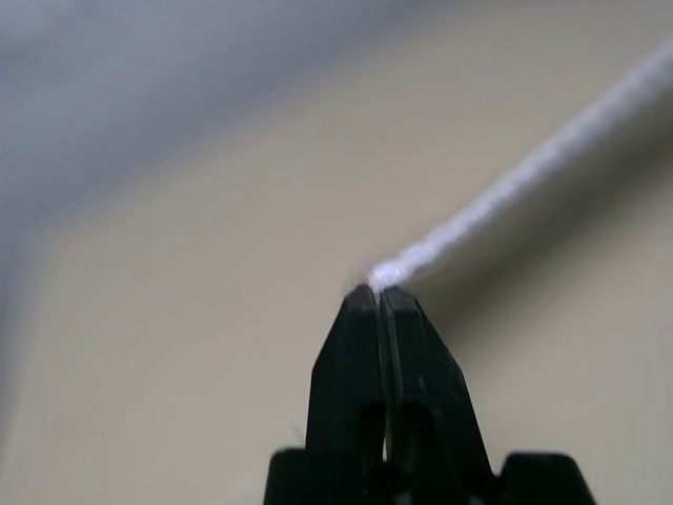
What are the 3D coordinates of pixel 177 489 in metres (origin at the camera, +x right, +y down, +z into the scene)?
(-0.119, 0.172, 0.307)

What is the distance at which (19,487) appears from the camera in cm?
36.3

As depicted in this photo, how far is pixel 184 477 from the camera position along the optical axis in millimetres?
312

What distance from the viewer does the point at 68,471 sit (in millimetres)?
356

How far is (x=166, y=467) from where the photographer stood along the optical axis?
324mm

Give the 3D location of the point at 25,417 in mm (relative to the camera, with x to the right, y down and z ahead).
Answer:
(-324, 165, 429)

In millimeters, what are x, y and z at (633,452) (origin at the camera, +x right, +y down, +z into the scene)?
(156, 103, 219)

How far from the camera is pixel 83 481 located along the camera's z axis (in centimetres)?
34.3

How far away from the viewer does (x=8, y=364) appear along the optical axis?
1.506 ft

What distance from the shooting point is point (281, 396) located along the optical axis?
31.9 cm

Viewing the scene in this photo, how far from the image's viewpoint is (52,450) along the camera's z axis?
38.0 cm

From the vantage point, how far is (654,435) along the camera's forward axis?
0.723 feet
